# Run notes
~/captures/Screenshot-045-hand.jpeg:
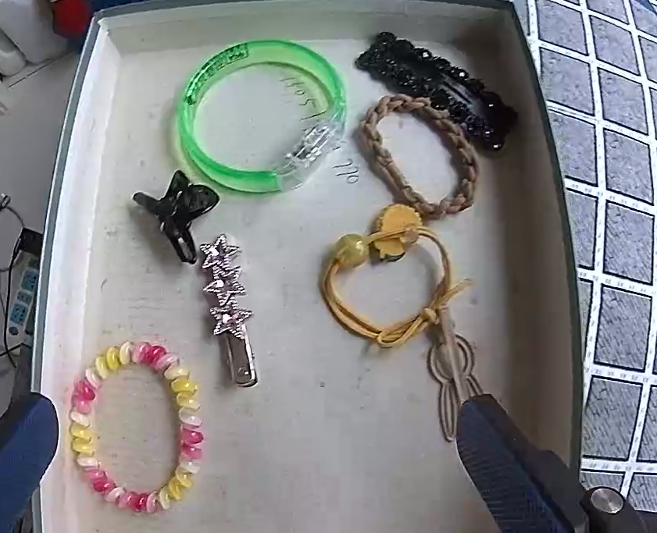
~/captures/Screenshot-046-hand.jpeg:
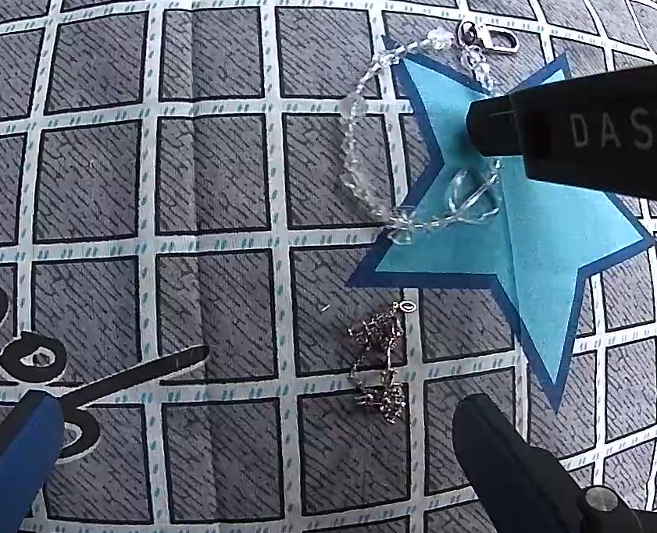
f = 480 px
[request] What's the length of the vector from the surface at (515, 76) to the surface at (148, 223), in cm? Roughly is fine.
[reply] 15
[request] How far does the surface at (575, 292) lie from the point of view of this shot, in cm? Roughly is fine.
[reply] 16
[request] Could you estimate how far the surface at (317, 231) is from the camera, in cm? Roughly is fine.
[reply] 15
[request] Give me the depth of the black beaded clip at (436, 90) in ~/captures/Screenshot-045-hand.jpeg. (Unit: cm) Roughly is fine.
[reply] 21
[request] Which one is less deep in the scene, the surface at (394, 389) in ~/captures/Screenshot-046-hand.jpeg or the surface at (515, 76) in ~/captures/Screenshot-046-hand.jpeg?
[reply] surface at (394, 389) in ~/captures/Screenshot-046-hand.jpeg
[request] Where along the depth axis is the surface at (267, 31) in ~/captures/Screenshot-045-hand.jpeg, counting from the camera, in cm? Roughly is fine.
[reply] 22
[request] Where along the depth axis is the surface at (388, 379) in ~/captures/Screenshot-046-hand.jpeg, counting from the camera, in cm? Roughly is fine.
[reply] 14
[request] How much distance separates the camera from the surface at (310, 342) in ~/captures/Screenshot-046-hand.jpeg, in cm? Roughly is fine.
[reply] 14
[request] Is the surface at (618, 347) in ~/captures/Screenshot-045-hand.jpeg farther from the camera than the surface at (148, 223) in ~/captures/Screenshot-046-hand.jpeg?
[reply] yes
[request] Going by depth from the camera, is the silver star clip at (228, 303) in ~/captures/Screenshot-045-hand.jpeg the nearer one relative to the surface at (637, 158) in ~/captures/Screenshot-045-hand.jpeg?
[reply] yes
